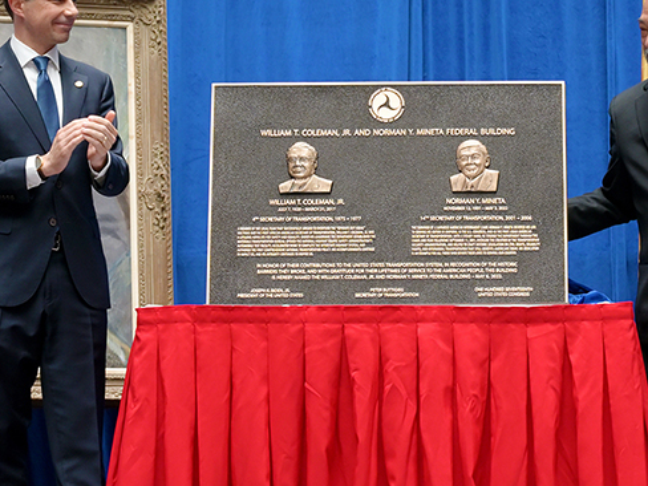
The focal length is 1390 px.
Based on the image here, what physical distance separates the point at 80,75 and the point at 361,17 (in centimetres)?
143

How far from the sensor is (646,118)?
12.6 feet

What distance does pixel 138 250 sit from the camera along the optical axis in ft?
15.1

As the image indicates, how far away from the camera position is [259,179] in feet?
12.0

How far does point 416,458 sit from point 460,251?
1.79 feet

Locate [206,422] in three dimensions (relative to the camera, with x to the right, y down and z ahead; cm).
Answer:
(-29, 44, 344)

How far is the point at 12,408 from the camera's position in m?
3.79

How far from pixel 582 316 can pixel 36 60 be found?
167cm

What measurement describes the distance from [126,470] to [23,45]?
1272 millimetres

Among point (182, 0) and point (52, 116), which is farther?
point (182, 0)

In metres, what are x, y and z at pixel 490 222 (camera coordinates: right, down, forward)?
(0.43, -0.05, 3.59)

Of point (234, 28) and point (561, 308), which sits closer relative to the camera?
point (561, 308)

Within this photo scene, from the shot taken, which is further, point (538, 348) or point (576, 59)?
point (576, 59)

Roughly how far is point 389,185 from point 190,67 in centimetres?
164

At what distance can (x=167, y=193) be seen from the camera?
465cm

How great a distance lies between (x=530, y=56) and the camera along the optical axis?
503 cm

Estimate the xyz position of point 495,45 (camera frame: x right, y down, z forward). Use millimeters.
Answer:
(627, -720, 5038)

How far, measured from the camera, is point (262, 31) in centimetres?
510

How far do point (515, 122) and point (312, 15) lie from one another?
5.36 ft

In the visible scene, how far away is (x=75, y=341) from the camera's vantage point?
3805 mm

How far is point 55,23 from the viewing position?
3867 millimetres
